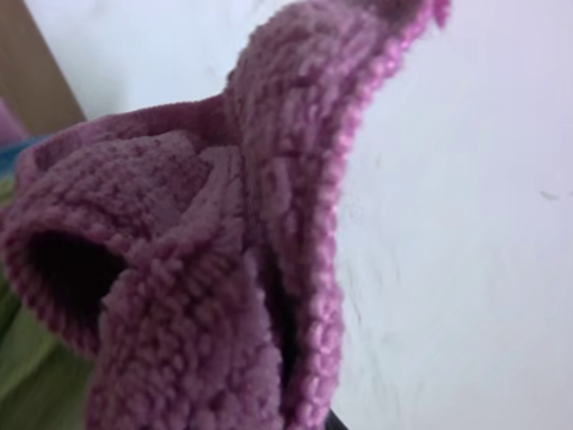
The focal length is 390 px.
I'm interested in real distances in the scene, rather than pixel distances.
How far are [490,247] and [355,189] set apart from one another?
11.5 cm

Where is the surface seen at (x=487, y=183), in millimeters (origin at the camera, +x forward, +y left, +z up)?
(290, -143, 23)

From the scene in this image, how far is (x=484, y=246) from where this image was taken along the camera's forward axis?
1.025 ft

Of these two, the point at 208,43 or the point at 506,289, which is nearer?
the point at 208,43

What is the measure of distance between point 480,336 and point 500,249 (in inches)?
3.49

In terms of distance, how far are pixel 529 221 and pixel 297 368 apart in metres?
0.296

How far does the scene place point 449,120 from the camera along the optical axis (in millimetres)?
271

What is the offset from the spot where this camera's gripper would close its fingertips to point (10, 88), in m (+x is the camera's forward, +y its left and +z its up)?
(0.105, 0.143, 0.104)

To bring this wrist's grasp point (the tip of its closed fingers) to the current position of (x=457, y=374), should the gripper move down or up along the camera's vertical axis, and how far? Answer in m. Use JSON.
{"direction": "down", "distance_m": 0.114}

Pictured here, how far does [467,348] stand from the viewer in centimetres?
35.9

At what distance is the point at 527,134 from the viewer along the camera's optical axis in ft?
0.897

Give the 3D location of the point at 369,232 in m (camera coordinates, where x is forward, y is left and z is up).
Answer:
(0.316, -0.065, -0.014)

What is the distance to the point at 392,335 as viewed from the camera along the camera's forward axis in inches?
14.22

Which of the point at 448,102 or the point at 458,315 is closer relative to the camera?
the point at 448,102

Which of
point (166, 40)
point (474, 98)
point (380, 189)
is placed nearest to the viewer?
point (166, 40)

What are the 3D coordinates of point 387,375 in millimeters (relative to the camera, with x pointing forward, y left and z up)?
(385, -97, -156)

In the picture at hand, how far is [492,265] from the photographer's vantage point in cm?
31.9

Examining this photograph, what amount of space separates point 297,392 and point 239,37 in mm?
229

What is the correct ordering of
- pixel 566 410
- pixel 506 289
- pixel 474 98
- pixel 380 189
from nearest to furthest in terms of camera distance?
pixel 474 98 < pixel 380 189 < pixel 506 289 < pixel 566 410

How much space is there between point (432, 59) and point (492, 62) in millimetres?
36

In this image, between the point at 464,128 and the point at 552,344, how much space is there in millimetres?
213

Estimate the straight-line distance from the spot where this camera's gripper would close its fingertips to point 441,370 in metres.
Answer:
0.338

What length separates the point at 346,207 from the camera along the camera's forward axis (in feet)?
1.010

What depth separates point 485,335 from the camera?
0.350m

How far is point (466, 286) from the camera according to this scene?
330mm

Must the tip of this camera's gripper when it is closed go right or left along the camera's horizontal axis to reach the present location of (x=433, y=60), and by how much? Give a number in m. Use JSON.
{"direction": "right", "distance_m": 0.103}
